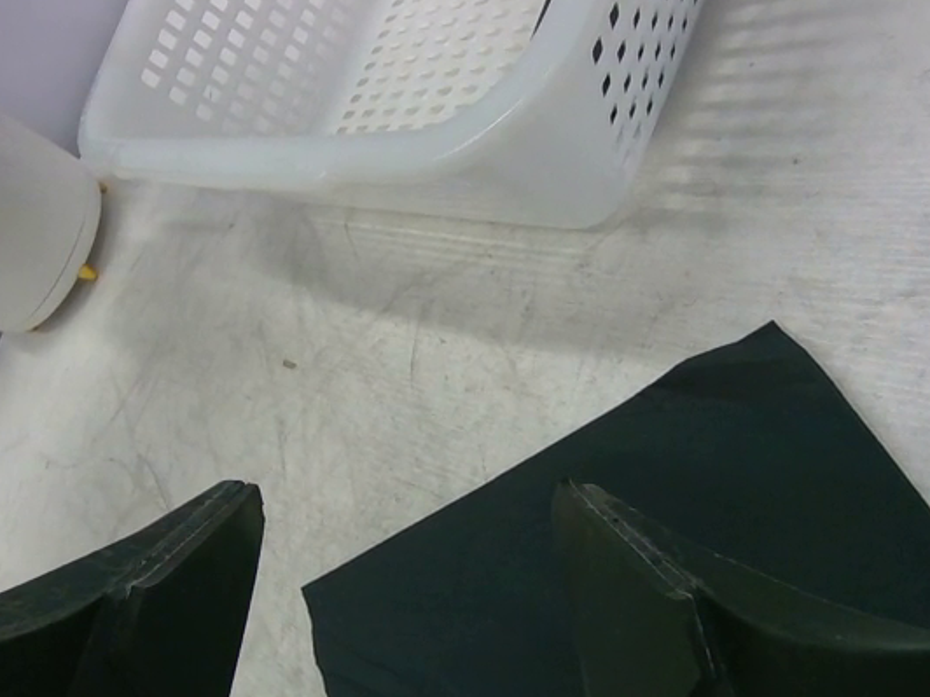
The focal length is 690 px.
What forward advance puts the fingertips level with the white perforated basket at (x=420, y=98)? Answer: roughly 24.1 cm
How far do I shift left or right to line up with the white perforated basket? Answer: 0.9 cm right
